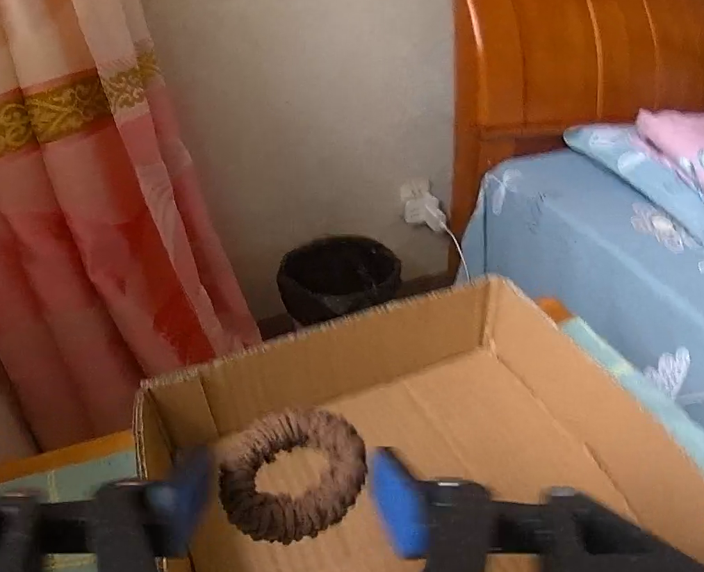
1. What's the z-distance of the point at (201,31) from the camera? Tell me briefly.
Looking through the camera, the point at (201,31) is about 0.858 m away.
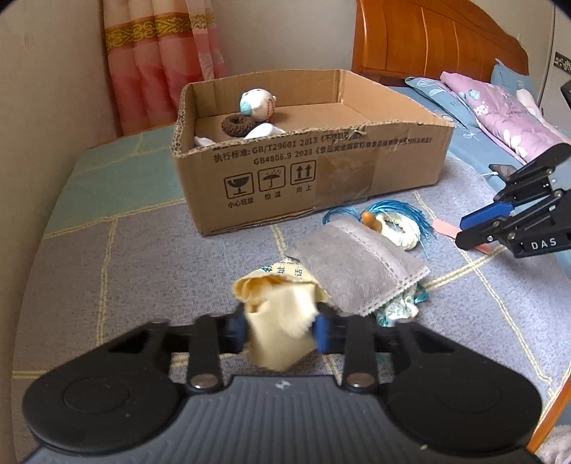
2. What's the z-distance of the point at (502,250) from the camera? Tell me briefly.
Looking through the camera, the point at (502,250) is about 0.199 m away.
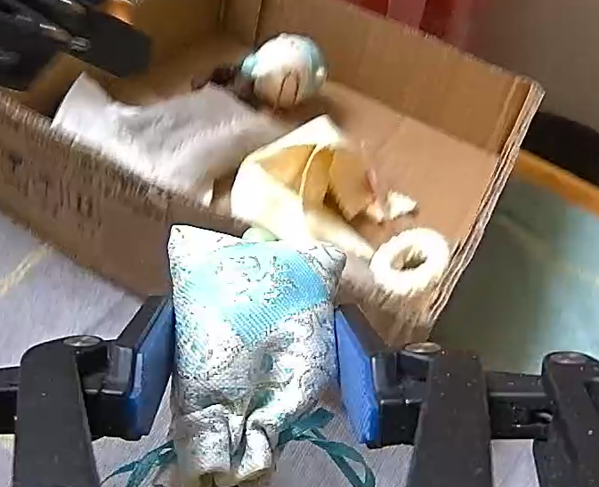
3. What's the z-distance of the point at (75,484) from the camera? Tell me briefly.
Looking through the camera, the point at (75,484) is about 0.063 m away.
